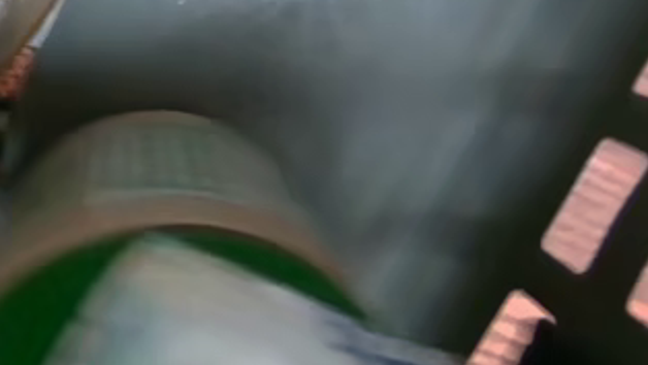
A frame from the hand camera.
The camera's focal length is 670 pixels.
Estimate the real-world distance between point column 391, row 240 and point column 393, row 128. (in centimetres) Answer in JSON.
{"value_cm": 2.6}
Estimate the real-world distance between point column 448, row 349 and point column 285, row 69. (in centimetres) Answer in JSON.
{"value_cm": 7.5}
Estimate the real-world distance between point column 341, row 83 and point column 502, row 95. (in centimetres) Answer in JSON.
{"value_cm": 3.6}
